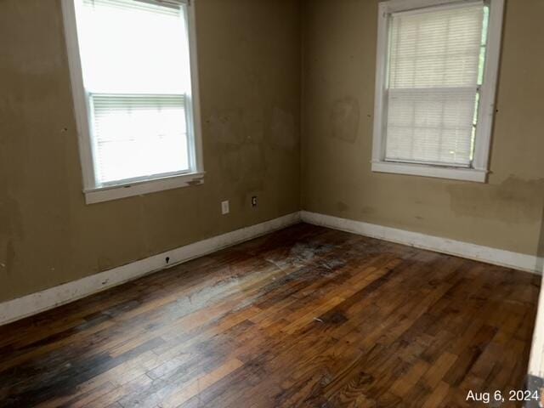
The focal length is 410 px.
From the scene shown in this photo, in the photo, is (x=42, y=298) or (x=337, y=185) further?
(x=337, y=185)

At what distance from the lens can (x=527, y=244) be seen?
3.34 meters

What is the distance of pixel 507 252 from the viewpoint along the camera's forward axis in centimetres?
345

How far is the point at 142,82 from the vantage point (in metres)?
3.15

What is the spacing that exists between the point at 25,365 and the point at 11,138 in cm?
138

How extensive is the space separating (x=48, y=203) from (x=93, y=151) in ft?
1.55

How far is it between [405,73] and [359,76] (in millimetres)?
473

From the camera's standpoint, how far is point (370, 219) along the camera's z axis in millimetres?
4277

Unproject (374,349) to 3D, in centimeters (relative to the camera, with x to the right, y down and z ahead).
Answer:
(59, 84, 233)

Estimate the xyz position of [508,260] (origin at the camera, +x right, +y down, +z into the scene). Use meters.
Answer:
(2.01, 0.48, 3.45)

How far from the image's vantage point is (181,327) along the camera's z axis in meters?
2.60

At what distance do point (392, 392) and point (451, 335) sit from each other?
703mm

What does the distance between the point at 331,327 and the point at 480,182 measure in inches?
76.7

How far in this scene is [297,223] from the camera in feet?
15.7

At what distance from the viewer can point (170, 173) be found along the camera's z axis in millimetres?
3465

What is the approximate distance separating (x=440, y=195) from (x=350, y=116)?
1.20 meters

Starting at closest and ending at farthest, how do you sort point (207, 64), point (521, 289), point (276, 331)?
point (276, 331)
point (521, 289)
point (207, 64)

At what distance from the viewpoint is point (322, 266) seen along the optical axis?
3531mm

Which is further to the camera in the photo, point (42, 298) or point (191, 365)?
point (42, 298)

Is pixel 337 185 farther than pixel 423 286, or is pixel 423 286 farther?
pixel 337 185

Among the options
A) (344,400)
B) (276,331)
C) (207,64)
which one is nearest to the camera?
(344,400)

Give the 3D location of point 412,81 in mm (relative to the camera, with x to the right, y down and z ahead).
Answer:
(1302, -1137, 3756)

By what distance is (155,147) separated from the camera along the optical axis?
3332 mm
